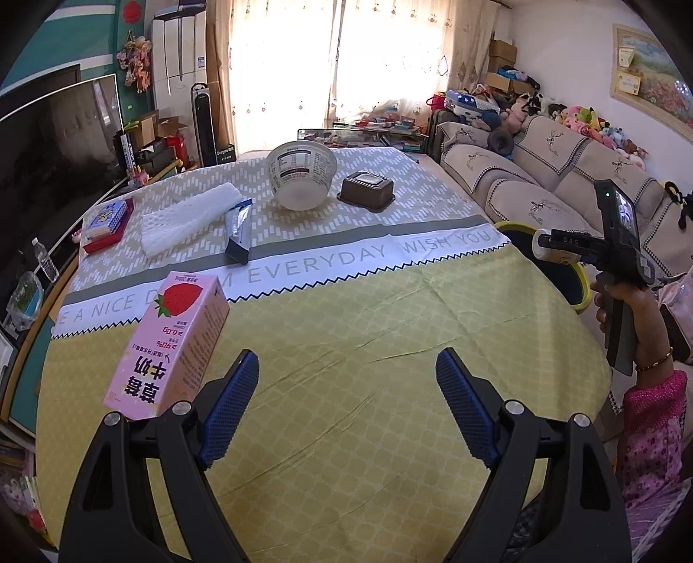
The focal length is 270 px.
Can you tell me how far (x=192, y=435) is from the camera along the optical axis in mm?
61

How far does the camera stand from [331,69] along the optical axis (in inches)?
77.76

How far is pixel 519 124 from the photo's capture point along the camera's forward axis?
164.9cm

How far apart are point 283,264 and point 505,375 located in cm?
22.0

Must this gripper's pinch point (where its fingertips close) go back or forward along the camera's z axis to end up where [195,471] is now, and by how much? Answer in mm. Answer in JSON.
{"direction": "back", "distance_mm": 84}

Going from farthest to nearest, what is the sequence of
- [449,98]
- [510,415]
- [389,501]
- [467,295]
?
[449,98] > [467,295] > [389,501] > [510,415]

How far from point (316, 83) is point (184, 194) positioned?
8.344 ft

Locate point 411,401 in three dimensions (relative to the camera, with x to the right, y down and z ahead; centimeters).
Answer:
(4.5, 7.8, 16.2)

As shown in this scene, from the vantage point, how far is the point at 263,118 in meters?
2.268

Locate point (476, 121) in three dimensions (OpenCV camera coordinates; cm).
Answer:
(114.4, -142.0, 177.4)

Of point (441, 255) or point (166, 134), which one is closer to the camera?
point (441, 255)

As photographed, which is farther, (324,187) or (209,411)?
(324,187)

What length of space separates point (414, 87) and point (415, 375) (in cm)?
295.7

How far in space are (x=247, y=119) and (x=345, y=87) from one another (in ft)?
3.466

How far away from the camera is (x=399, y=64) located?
1952mm

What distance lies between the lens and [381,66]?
1.970m

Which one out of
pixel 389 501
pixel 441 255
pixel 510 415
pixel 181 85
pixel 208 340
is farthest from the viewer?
pixel 181 85

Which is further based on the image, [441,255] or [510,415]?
[441,255]

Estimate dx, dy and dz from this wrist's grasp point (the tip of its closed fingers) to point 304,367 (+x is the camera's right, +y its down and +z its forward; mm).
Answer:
(-27, 22, 47)

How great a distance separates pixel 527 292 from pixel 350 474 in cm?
25.1

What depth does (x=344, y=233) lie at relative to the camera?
0.957ft

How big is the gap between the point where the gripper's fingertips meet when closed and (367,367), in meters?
0.057

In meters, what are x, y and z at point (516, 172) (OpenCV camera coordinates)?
(1.171, -0.771, 1.422)

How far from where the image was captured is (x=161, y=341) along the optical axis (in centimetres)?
13.9

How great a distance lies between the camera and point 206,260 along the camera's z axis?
249 mm

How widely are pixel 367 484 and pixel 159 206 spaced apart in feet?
1.426

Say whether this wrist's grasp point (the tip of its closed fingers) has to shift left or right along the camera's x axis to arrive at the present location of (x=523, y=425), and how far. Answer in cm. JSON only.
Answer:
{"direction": "right", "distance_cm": 5.4}
